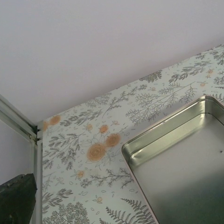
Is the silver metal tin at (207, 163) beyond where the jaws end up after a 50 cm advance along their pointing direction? No
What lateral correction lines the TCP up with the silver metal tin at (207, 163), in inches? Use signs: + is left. -5.1
